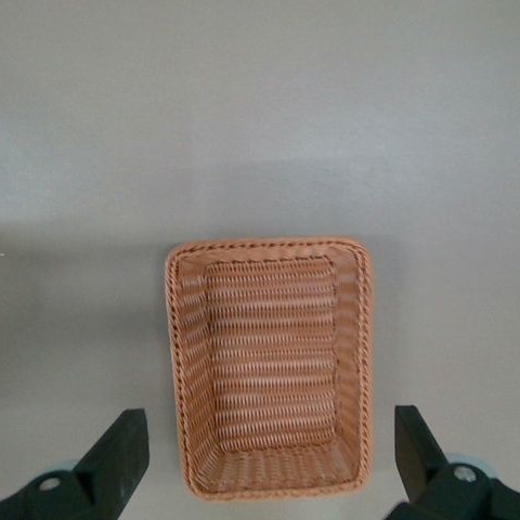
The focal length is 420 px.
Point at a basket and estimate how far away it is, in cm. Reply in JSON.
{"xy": [271, 314], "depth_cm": 56.5}
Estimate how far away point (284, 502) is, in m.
0.61
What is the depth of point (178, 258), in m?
0.50
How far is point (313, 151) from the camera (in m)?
0.53
